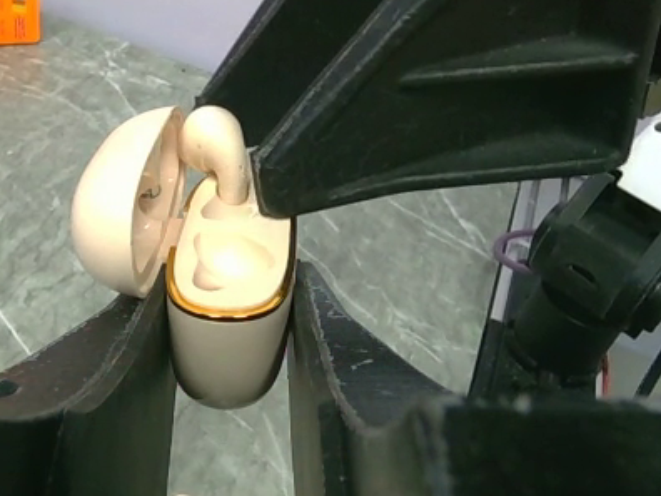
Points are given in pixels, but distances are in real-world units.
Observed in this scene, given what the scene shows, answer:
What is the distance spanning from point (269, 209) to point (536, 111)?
61 mm

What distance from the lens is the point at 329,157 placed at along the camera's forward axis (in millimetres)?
125

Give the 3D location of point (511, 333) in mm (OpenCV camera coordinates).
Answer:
(133, 62, 505)

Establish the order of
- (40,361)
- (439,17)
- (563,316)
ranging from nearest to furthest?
(40,361) < (439,17) < (563,316)

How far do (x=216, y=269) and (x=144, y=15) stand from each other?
76.8 centimetres

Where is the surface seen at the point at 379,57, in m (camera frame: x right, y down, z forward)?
(0.009, -0.035, 0.118)

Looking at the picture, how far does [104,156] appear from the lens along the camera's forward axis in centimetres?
11.1

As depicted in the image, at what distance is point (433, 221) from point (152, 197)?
0.52 meters

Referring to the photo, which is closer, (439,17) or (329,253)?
(439,17)

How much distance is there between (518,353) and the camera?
49.1cm

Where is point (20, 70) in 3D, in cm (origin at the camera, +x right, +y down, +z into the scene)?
(-33.4, -19.0, 66.3)

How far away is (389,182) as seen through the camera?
0.13 meters

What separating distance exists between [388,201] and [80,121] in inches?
12.23

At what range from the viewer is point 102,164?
0.357ft

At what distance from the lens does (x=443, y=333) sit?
1.689ft

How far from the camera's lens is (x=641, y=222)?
0.41 metres

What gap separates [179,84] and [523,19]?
2.094 feet

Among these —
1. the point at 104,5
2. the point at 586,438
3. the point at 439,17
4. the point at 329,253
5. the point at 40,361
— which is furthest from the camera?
the point at 104,5

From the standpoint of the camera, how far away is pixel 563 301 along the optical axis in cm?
45.2

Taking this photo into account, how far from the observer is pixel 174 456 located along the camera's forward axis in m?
0.39

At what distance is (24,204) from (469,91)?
1.550 ft

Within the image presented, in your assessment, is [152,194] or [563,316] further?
[563,316]

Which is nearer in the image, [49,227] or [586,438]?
[586,438]
